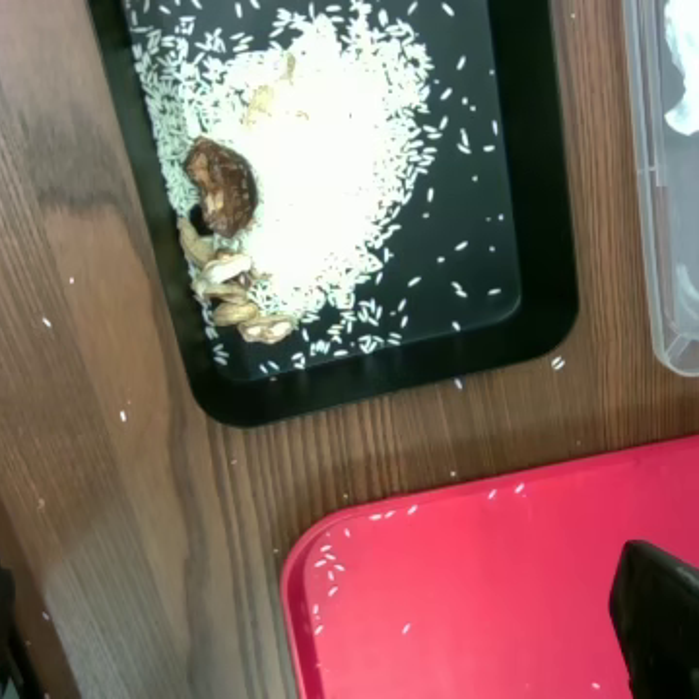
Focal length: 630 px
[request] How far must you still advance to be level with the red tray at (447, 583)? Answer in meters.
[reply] 0.209
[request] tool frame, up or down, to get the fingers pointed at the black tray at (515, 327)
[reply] down
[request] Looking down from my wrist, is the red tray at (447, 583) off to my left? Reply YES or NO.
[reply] NO
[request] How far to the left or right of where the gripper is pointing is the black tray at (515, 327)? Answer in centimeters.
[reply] 10.9 to the right
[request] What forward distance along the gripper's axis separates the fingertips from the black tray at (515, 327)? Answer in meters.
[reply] 0.240
